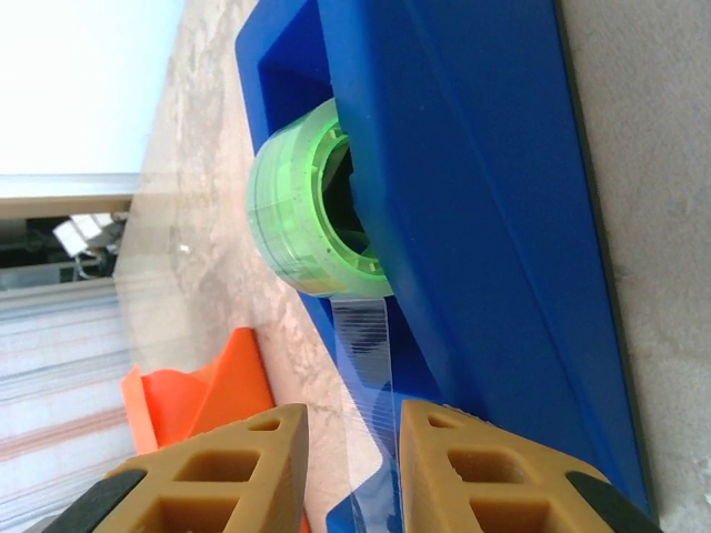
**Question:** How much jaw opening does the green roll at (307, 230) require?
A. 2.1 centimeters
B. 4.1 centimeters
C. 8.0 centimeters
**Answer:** A

